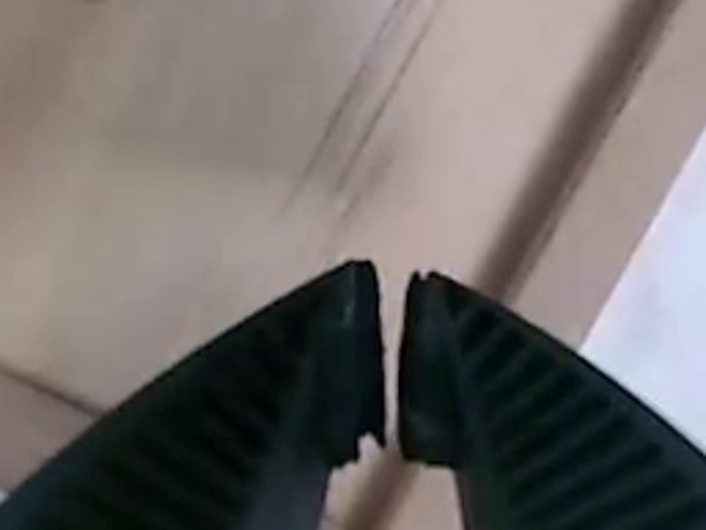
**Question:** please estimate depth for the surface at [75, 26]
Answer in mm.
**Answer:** Looks like 138 mm.

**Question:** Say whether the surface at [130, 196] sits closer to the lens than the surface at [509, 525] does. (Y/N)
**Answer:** N

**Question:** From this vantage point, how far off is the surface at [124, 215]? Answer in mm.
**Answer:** I'd estimate 144 mm.

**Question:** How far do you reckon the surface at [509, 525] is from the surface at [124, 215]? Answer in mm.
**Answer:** It comes to 67 mm.

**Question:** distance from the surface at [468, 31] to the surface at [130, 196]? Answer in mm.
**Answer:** It's about 43 mm.

